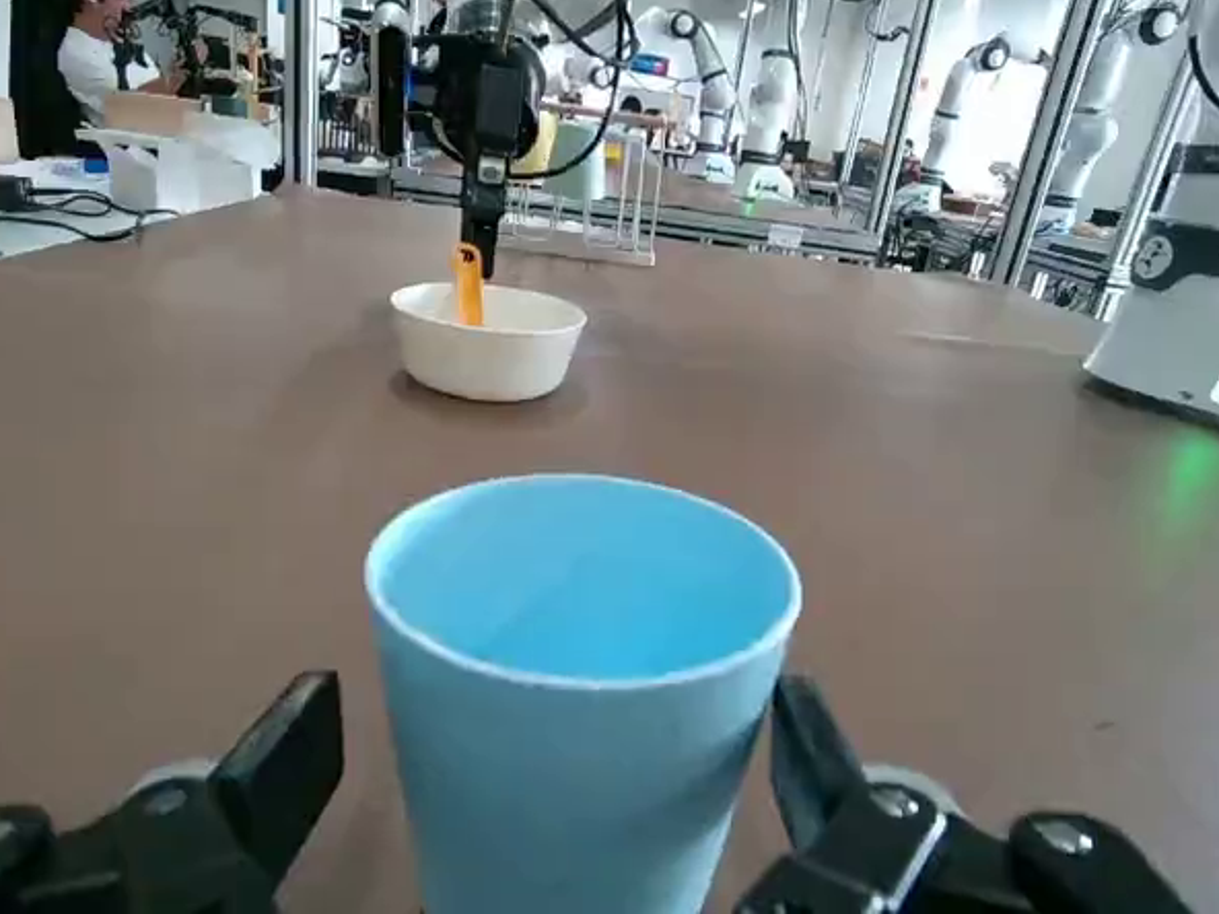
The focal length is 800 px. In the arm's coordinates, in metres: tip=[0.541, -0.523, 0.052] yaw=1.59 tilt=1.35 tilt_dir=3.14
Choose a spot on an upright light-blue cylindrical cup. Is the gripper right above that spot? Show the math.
Upright light-blue cylindrical cup: pixel (581, 608)
Where the gripper would land: (535, 894)
Offset right in the image ≈ 0.002 m
Offset up in the image ≈ 0.026 m
Image right, in the arm's axes = (cos(yaw), sin(yaw)) = (cos(1.59), sin(1.59)) = (-0.019, 1.000)
Image up, in the arm's axes = (-sin(yaw), cos(yaw)) = (-1.000, -0.019)
Move = offset right × image right + offset up × image up = 0.002 × (-0.019, 1.000) + 0.026 × (-1.000, -0.019) = (-0.026, 0.002) m
New position = tip + move = (0.541, -0.523) + (-0.026, 0.002) = (0.515, -0.521) m
Length of the move = √((-0.026)² + 0.002²) = 0.026 m
Lined up (within 0.02 m)? 0.026 ≥ 0.02, so no
